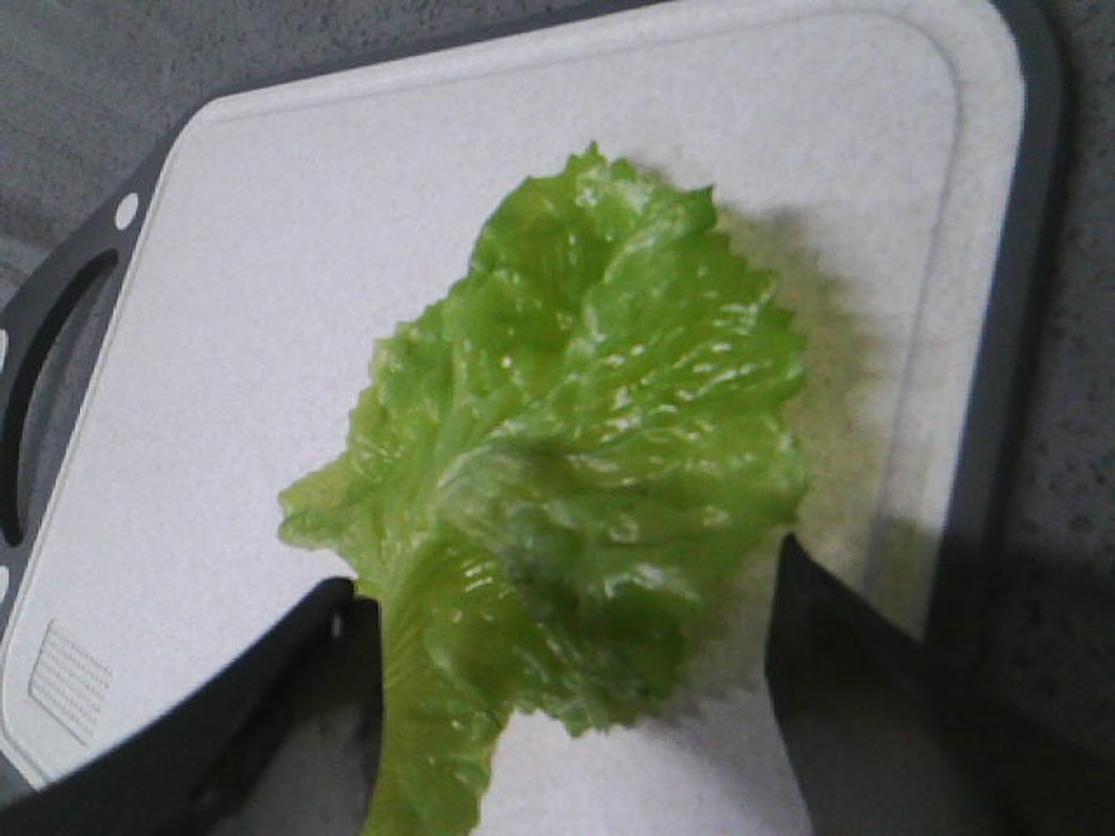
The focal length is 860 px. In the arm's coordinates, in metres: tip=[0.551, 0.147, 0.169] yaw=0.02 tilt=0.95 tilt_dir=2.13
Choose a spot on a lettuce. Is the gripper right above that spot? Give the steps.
Lettuce: pixel (570, 457)
Going straight down, the gripper lands at: (674, 652)
Offset right in the picture ≈ -0.008 m
Offset up in the picture ≈ 0.030 m
Picture right, in the arm's axes = (cos(yaw), sin(yaw)) = (cos(0.02), sin(0.02)) = (1.000, 0.020)
Picture up, in the arm's axes = (-sin(yaw), cos(yaw)) = (-0.020, 1.000)
Move = offset right * picture right + offset up * picture up = -0.008 * (1.000, 0.020) + 0.030 * (-0.020, 1.000) = (-0.009, 0.030) m
Goal = tip + move = (0.551, 0.147) + (-0.009, 0.030) = (0.542, 0.177) m
Distance to move = sqrt((-0.009)^2 + 0.030^2) = 0.031 m
Lined up (within 0.02 m)? 0.031 >= 0.02, so no
